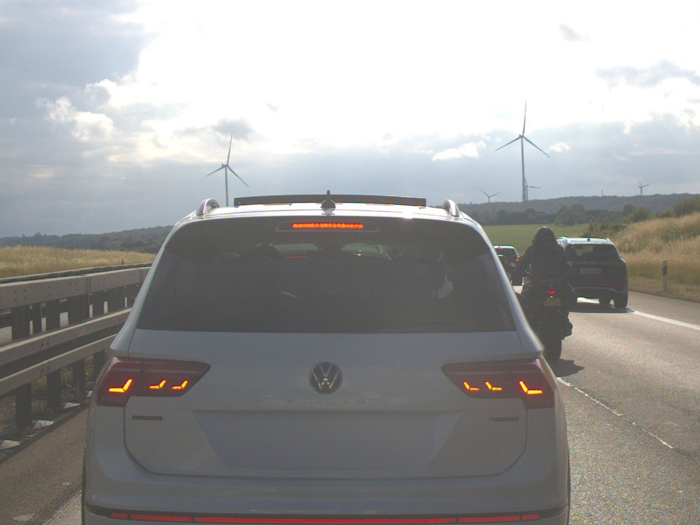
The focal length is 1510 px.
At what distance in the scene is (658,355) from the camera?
20.3 meters

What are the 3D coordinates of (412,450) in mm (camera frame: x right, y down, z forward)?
(219, 661, 5337)

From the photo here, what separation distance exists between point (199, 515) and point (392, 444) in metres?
0.73

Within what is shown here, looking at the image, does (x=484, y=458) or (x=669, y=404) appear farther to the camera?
(x=669, y=404)

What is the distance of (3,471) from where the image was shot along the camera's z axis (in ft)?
34.0

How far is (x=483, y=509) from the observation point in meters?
4.99

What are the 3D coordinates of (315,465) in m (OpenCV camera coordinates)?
(-0.12, 0.69, 5.20)

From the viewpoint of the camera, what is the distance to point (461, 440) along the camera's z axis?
5.00 meters

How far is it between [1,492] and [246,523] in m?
4.71

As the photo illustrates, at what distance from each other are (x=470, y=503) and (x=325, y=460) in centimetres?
51

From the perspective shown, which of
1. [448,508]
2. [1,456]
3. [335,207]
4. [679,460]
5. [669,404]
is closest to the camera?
[448,508]

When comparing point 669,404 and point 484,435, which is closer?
point 484,435

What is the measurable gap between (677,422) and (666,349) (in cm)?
877

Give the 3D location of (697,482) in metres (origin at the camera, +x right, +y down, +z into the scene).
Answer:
(2.17, 1.37, 9.44)

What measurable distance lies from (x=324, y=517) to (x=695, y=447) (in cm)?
639

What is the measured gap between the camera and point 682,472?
976cm

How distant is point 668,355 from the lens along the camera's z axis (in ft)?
66.4

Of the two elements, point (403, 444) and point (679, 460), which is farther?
point (679, 460)

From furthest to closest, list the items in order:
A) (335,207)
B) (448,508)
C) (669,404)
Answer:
(669,404) → (335,207) → (448,508)

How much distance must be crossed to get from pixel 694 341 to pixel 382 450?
1889 centimetres

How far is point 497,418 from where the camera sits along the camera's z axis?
5042 millimetres

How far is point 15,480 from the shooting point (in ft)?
31.4

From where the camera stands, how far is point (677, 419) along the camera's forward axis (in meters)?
12.9
